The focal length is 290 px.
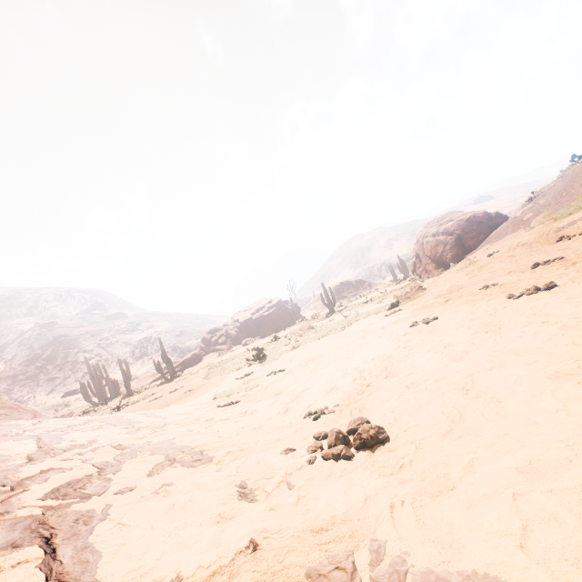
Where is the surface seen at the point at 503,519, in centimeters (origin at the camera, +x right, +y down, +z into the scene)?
(91, 98, 125)

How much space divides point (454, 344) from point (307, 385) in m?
2.62

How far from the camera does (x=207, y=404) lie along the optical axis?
6.75 m

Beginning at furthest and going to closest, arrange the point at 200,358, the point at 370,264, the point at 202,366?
the point at 370,264 → the point at 200,358 → the point at 202,366

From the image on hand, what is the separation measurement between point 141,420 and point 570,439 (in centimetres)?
575

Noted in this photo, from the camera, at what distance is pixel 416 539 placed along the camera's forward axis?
123 cm

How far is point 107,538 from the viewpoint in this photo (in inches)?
57.6

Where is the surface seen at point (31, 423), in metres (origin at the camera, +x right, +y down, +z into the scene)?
(-4.51, 2.30, 5.05)

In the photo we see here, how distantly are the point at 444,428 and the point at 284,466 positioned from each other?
4.34 ft

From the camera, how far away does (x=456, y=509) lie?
1.40 m

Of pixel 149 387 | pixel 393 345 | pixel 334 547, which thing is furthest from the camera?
pixel 149 387

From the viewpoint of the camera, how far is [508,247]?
10586 millimetres

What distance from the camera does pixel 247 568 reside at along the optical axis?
3.67 ft

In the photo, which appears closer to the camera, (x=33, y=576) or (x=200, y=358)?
(x=33, y=576)

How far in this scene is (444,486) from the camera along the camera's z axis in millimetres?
1658

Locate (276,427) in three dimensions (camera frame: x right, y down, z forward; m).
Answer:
(-0.17, 1.66, 3.53)

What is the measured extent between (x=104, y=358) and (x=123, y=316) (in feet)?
65.3

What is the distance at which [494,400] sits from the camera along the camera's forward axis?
102 inches

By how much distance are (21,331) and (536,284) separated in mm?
97779

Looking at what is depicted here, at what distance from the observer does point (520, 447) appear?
1872mm

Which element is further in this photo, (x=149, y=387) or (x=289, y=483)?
(x=149, y=387)

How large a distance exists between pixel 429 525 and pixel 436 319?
6118 mm
